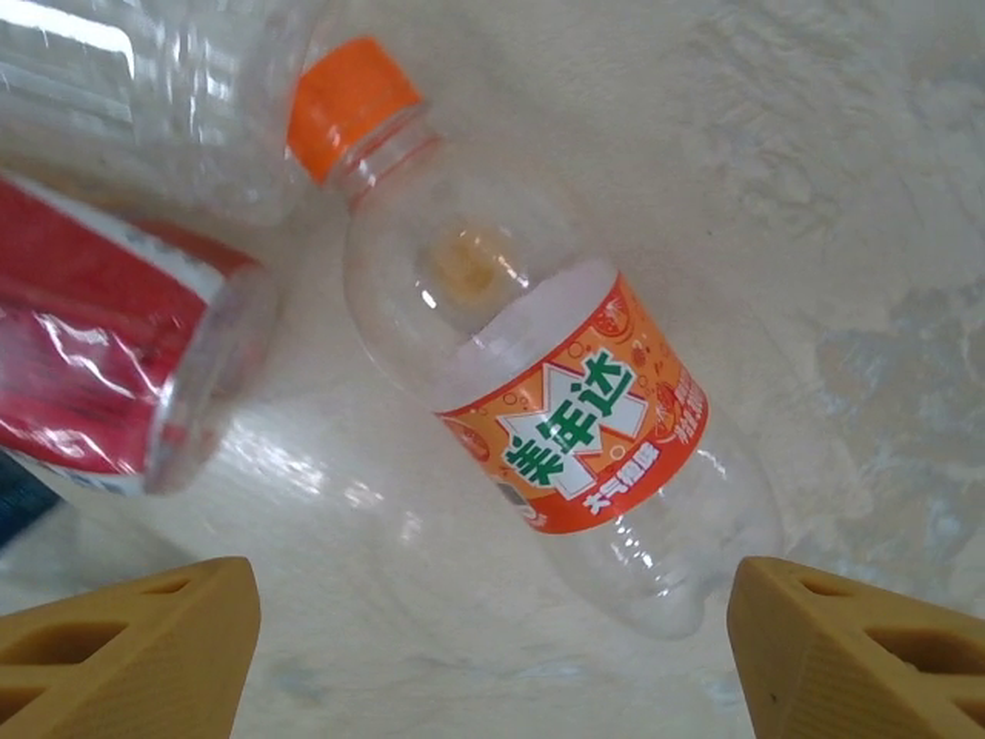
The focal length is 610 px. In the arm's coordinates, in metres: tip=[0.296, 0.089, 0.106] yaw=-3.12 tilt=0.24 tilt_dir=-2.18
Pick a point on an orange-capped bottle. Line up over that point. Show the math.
Orange-capped bottle: at (562, 424)
Going straight down, the gripper lands at: (465, 459)
Error right in the image: about 0.019 m
Error up in the image: about 0.012 m
Image right, in the arm's axes = (cos(yaw), sin(yaw)) = (cos(-3.12), sin(-3.12)) = (-1.000, -0.022)
Image up, in the arm's axes = (-sin(yaw), cos(yaw)) = (0.022, -1.000)
Move = error right * image right + error up * image up = 0.019 * (-1.000, -0.022) + 0.012 * (0.022, -1.000) = (-0.019, -0.012) m
New position = tip + move = (0.296, 0.089) + (-0.019, -0.012) = (0.277, 0.077) m
Length of the move = sqrt((-0.019)^2 + (-0.012)^2) = 0.022 m
Lined up already (within 0.02 m)? 0.022 >= 0.02, so no
